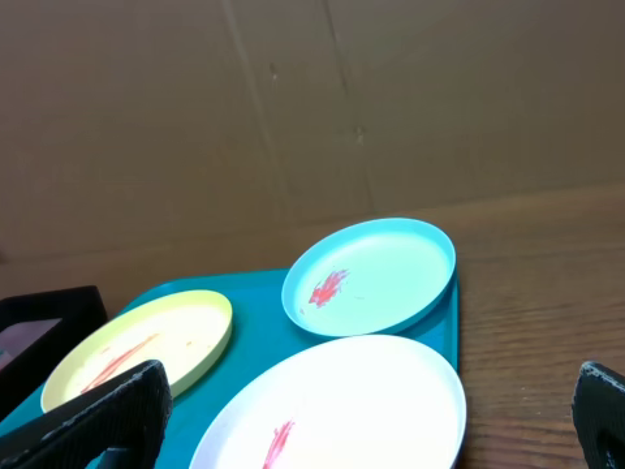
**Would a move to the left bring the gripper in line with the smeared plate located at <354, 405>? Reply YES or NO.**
YES

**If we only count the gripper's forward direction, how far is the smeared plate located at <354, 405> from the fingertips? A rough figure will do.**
Approximately 16 centimeters.

